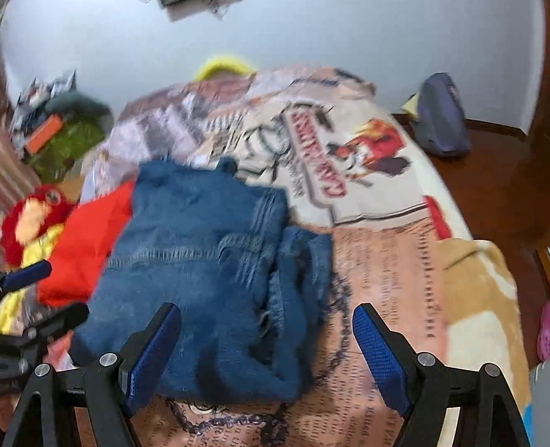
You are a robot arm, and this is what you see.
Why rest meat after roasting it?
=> To keep it juicy
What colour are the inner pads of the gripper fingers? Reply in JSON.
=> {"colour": "blue"}
What is the range offset of point (384, 58) behind point (454, 240) (m)?
=> 0.817
please estimate depth for the red cloth at (87, 241)
Give it in m.
=> 0.378
What's the z-distance of point (318, 248) from the camera (m)?
=> 0.278
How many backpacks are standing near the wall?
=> There is one backpack near the wall.
Let me check the distance from point (114, 306) to the red cloth at (87, 241). Give it in m.
=> 0.286
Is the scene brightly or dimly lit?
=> Brightly lit
